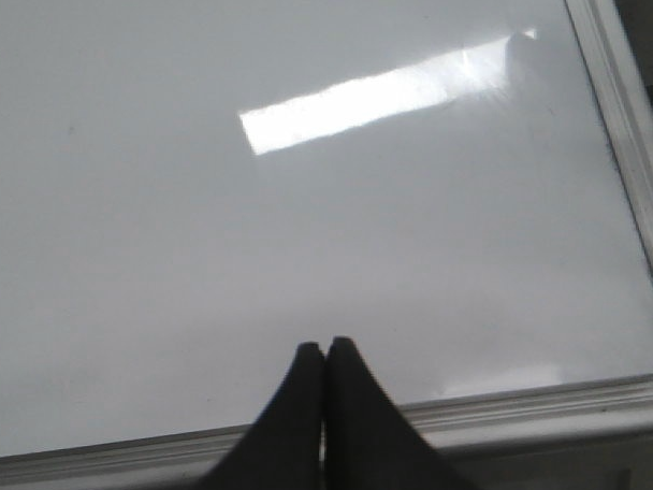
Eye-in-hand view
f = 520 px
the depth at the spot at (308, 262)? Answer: 9.0 inches
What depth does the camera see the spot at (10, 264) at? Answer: 9.8 inches
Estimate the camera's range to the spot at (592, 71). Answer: 9.0 inches
